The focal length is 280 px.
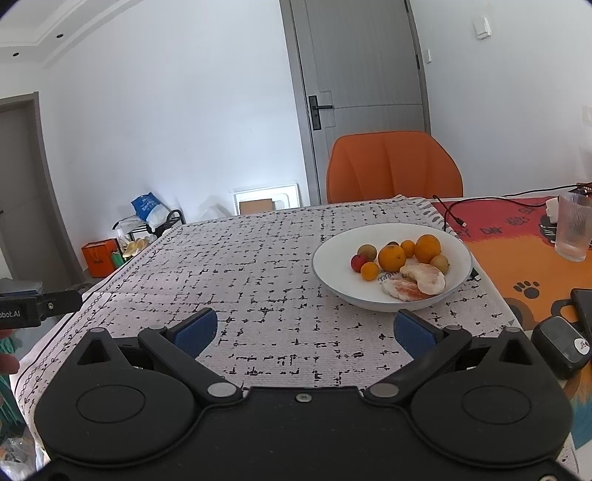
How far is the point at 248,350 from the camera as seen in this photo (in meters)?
0.273

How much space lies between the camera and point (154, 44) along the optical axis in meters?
1.453

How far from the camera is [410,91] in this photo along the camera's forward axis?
5.109 ft

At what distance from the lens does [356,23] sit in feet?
4.523

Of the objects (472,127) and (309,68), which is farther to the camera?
(309,68)

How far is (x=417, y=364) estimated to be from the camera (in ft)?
0.216

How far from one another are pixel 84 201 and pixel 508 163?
10.312 feet

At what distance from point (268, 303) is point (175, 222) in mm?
1891

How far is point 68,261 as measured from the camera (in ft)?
6.705

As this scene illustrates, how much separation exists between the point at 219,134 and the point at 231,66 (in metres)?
0.501

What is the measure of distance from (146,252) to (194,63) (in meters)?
1.676

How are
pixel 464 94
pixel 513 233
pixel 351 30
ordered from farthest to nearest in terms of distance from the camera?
pixel 351 30 > pixel 464 94 > pixel 513 233

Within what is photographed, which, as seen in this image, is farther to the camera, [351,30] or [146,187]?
[146,187]

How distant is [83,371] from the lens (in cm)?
4.9

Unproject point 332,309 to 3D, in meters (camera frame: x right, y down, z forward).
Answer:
(0.033, 0.077, 0.319)

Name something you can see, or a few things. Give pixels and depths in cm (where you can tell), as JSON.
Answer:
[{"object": "bowl", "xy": [333, 252], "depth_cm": 39.3}, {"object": "glass", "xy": [574, 231]}, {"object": "orange mat", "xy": [518, 237], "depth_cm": 40.1}]

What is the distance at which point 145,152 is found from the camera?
183.5 centimetres

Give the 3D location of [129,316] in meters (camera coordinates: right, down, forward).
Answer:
(-0.265, 0.108, 0.347)
